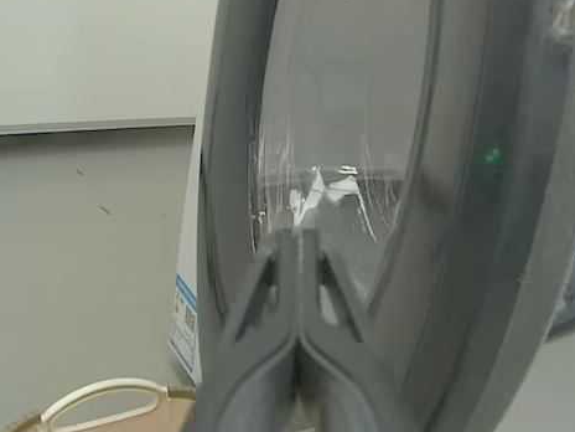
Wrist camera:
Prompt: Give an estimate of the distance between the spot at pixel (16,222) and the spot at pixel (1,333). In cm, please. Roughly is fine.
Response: about 33 cm

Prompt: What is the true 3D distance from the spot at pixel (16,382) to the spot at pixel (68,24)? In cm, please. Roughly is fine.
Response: about 76 cm

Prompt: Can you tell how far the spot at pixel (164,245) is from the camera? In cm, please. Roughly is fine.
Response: about 109 cm

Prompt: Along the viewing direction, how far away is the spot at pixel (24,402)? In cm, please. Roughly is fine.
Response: about 71 cm

